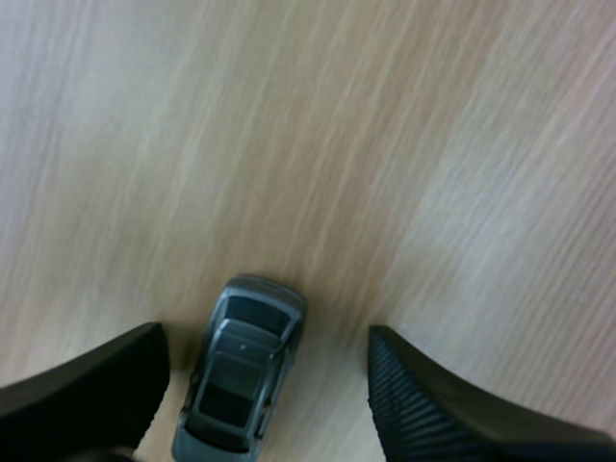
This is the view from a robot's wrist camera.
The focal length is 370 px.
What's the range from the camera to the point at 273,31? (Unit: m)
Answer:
0.089 m
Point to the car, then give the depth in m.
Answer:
239,376, 0.099 m
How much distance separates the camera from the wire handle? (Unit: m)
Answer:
The camera can't see the wire handle from here.
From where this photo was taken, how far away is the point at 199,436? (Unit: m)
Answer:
0.103 m
